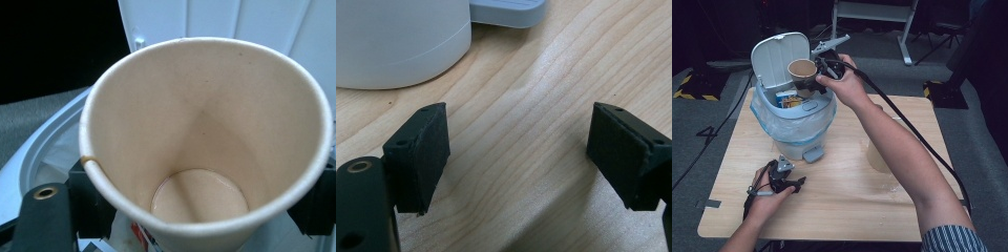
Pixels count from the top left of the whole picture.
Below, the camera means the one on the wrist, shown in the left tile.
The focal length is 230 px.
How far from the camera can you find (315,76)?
0.393ft

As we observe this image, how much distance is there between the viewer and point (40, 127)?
0.160 m

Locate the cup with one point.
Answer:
[207, 105]

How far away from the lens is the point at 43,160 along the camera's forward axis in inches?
6.13

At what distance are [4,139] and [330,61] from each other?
1574 mm

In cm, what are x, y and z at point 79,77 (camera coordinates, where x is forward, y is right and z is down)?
(135.5, -51.8, -28.6)

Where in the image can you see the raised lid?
(270, 26)

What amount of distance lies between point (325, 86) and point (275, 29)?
41 mm

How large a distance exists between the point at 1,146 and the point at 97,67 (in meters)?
0.686

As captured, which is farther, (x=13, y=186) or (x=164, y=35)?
(x=164, y=35)

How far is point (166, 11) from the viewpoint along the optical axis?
147 millimetres

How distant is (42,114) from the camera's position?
143.0 cm

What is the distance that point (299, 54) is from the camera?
0.118 m

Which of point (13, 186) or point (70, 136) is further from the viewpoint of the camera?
point (70, 136)

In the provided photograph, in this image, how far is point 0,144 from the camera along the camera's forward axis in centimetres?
130.1

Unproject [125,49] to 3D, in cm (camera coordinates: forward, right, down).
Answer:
(129.1, -23.8, -42.8)

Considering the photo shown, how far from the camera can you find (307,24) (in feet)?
0.354

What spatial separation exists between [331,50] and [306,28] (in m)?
0.017

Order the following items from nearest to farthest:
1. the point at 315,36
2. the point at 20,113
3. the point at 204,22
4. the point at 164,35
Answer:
the point at 315,36 → the point at 204,22 → the point at 164,35 → the point at 20,113
